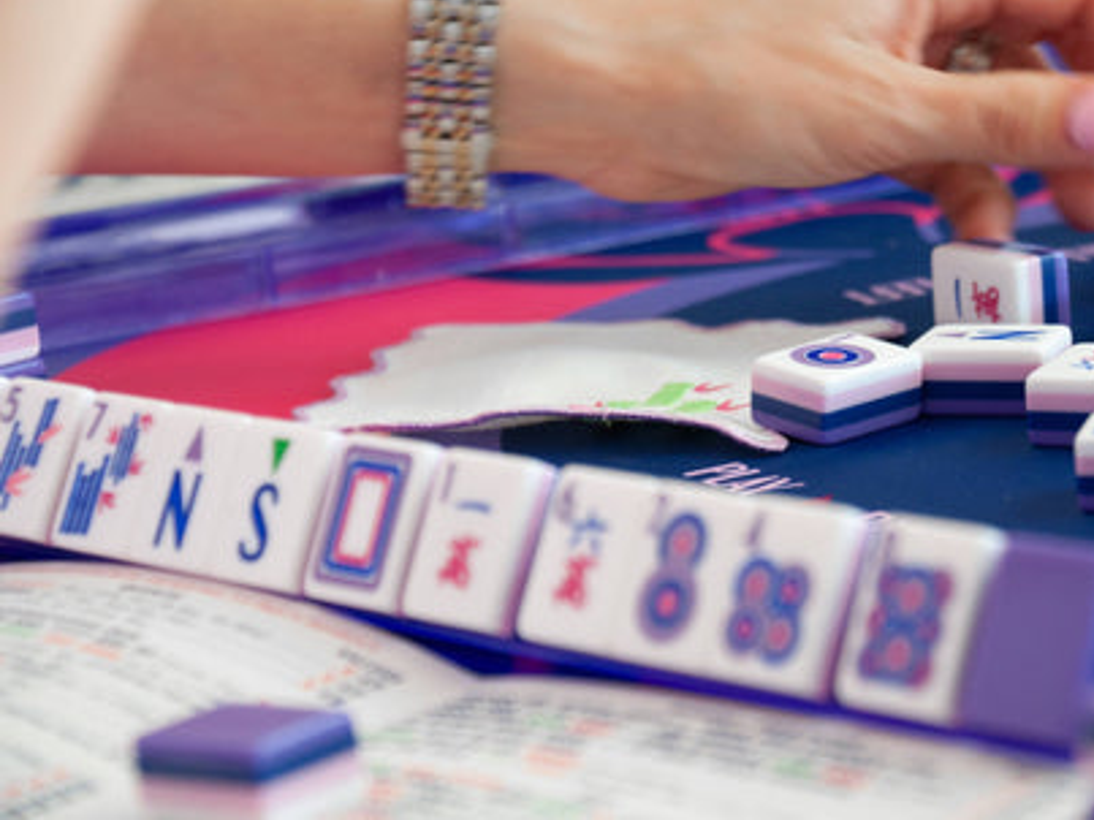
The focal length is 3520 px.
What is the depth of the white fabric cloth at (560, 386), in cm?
78.0
